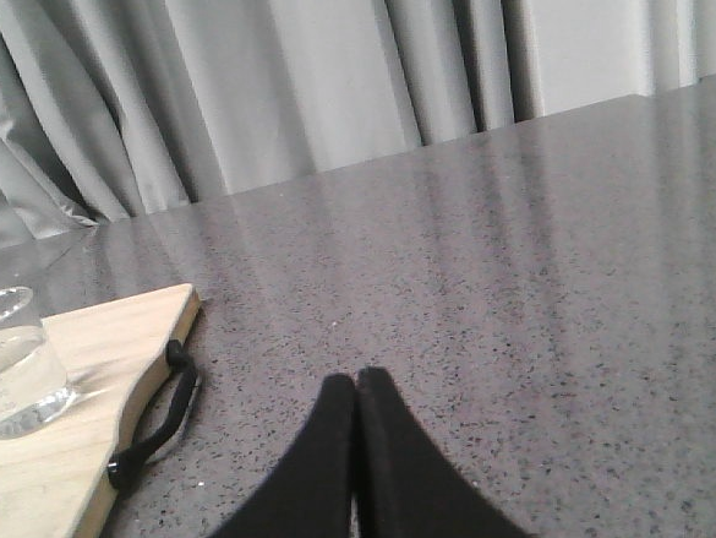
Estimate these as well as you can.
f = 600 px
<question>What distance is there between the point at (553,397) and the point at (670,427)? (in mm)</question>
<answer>approx 45 mm</answer>
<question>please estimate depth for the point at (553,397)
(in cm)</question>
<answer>25.5 cm from the camera.</answer>
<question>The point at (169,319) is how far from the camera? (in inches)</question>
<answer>The depth is 15.2 in.</answer>
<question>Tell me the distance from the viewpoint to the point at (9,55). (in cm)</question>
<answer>The point at (9,55) sits about 66.5 cm away.</answer>
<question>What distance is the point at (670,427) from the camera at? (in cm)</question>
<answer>Somewhere near 22.5 cm.</answer>
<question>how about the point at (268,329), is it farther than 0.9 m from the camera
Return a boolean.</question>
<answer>False</answer>
